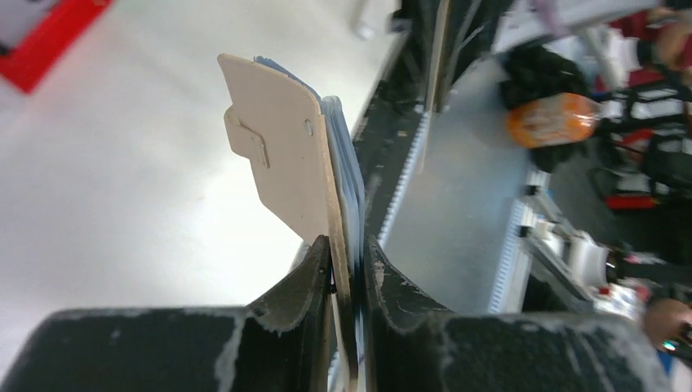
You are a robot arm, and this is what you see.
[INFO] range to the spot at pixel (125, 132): 14 inches
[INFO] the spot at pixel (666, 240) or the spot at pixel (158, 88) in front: the spot at pixel (158, 88)
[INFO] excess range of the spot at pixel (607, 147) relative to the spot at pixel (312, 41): 130 inches
